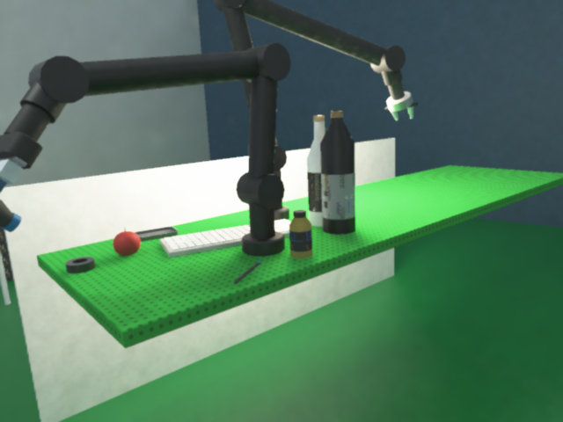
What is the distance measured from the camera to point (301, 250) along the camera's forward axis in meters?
0.997

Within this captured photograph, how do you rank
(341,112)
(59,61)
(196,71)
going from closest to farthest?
(59,61) → (196,71) → (341,112)

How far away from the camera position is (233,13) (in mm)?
1180

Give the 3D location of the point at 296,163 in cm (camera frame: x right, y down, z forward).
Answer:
(7.1, -22.1, 209.6)

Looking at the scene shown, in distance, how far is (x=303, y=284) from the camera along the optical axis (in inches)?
87.98

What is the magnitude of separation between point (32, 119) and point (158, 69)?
0.240 meters

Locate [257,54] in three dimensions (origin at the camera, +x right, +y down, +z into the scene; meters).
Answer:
(-0.051, -0.331, 0.961)

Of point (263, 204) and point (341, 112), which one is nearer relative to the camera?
point (263, 204)

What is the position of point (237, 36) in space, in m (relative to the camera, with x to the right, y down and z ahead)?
(-0.117, -0.461, 1.197)

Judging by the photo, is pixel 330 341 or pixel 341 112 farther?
pixel 330 341

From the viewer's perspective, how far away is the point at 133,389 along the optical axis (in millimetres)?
1720

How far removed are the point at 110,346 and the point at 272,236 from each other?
0.945 meters

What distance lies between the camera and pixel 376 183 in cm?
189.7

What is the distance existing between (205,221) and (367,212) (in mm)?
496

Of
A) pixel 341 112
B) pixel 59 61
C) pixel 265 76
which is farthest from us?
pixel 341 112

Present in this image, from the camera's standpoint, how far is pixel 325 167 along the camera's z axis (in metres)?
1.148

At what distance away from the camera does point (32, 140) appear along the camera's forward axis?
2.312ft

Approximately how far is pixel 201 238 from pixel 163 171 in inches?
24.77

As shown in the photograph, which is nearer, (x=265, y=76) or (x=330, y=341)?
(x=265, y=76)

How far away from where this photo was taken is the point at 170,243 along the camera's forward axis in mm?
1100

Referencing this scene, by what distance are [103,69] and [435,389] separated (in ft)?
4.904

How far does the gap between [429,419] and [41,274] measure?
4.392 ft

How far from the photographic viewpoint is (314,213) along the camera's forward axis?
1259mm
